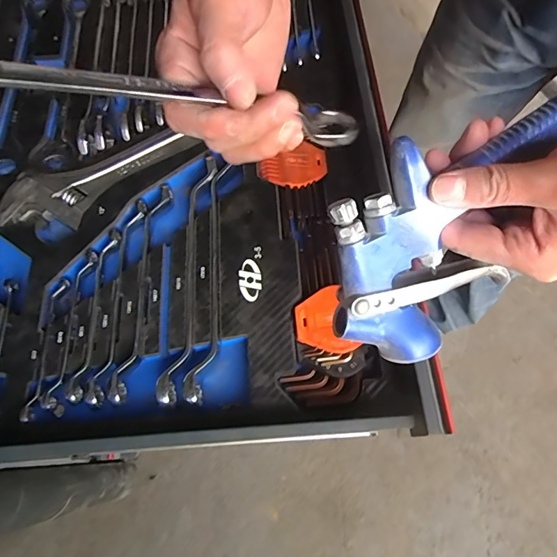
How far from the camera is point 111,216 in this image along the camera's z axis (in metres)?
0.39

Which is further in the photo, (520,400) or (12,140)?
(520,400)

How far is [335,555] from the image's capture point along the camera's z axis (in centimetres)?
86.6

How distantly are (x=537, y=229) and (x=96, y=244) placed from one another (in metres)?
0.35

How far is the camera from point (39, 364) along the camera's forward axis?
330mm

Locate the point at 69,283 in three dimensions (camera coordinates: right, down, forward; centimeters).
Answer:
(-18.8, 0.5, 36.7)

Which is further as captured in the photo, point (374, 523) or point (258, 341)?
point (374, 523)

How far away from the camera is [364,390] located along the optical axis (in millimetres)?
325

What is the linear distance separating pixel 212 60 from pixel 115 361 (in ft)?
0.79

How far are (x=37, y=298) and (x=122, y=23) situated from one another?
1.148 ft

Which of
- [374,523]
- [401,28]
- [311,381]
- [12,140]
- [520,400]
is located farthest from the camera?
[401,28]

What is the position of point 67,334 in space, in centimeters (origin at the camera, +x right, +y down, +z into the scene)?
(-17.6, 4.7, 33.9)

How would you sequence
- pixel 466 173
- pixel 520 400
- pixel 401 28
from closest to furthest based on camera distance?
1. pixel 466 173
2. pixel 520 400
3. pixel 401 28

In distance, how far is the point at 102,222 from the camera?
1.256ft

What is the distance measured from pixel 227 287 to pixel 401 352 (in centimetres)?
17.3

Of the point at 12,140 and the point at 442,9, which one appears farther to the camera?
the point at 442,9

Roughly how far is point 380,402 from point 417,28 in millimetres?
1789

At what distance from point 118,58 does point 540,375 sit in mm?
1145

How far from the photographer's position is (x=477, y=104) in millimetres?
520

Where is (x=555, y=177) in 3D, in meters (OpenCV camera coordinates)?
(0.124, -0.045, 0.181)

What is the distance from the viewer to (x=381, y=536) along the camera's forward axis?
0.88 m

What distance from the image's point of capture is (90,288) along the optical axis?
1.228 feet

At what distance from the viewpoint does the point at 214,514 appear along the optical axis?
892 millimetres
